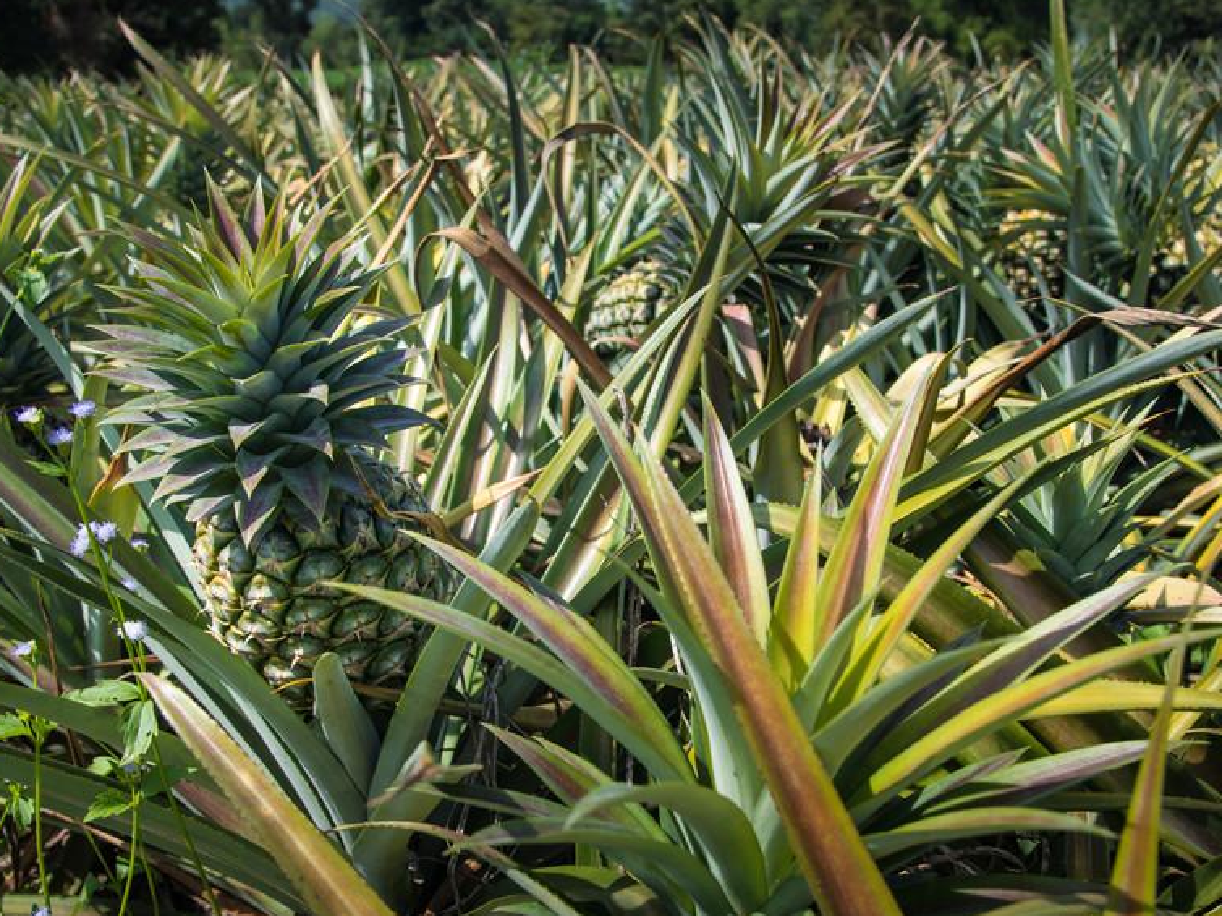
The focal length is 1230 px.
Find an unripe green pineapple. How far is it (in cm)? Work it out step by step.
Pixel: (275, 439)
Endpoints: (211, 186), (355, 677)
Span in the image = √((355 − 211)² + (677 − 186)²) = 512 px
Physical span ≈ 29.0 cm
Distance = focal length × physical span / span in the image = 1230 × 29.0 / 512 = 69.7 cm
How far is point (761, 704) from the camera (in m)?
0.476
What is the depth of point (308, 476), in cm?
68.4
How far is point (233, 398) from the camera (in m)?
0.670
